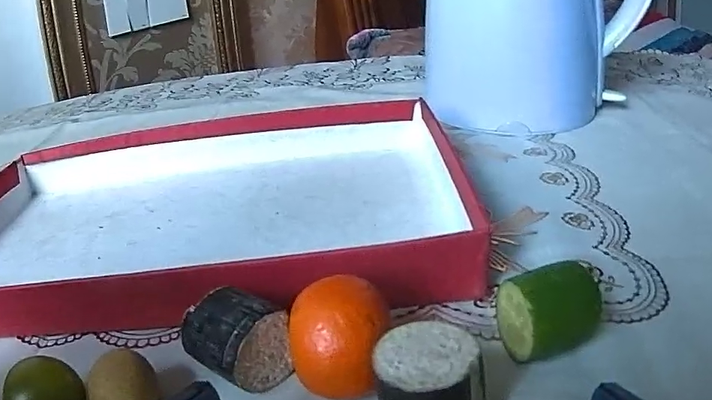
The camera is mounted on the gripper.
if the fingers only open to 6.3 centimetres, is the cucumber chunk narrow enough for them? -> Yes
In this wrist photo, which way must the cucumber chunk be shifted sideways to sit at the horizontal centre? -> left
